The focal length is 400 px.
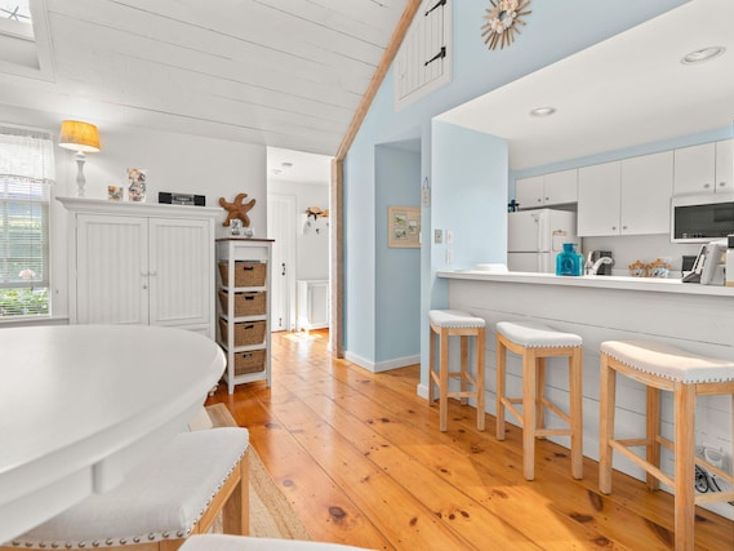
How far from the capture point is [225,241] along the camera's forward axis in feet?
10.6

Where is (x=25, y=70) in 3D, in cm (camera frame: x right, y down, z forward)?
(-225, -135, 269)

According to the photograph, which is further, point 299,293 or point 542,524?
point 299,293

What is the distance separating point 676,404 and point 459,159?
218 cm

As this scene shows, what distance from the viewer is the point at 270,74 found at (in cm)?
321

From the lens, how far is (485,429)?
8.16 ft

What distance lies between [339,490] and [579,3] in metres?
2.66

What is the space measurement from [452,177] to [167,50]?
2.22 m

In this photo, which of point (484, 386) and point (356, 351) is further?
point (356, 351)

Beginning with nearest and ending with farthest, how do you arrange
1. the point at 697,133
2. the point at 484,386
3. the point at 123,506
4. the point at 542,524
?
the point at 123,506 < the point at 542,524 < the point at 484,386 < the point at 697,133

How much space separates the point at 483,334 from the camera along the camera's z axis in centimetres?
251

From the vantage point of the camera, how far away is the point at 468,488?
1827 mm

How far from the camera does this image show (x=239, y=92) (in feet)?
10.7

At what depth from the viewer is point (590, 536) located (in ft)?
4.89

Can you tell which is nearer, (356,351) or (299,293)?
(356,351)

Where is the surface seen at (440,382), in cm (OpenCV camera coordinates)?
(47, 69, 254)

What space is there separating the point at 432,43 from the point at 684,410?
279cm

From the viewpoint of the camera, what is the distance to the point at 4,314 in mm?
2817

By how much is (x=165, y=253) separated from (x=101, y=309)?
1.83 feet

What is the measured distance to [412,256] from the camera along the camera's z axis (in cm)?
398

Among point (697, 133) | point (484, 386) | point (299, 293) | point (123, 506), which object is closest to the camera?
point (123, 506)

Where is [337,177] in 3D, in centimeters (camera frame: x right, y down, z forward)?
(-31, -104, 422)

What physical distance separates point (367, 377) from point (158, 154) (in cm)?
259
